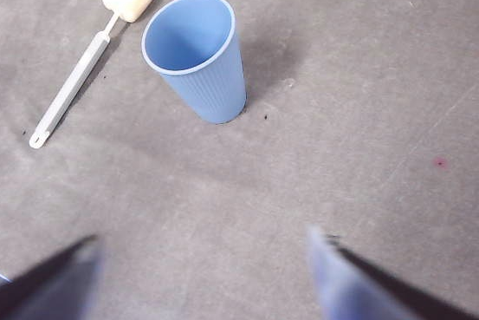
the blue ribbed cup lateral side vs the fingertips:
left
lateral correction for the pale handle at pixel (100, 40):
left
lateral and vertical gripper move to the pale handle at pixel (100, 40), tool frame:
left: 13.5 centimeters, up: 4.2 centimeters
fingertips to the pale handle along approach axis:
40.5 centimeters
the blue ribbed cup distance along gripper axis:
28.7 centimeters
